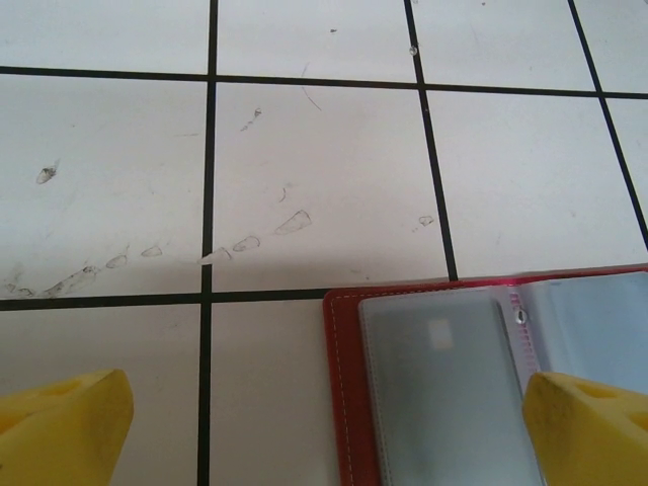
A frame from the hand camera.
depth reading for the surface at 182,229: 15.8 cm.
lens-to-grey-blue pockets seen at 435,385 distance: 14.6 cm.
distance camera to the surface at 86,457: 7.8 cm.
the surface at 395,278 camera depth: 16.4 cm.
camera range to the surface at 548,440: 8.5 cm.
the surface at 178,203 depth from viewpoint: 16.1 cm.
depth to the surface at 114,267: 15.0 cm.
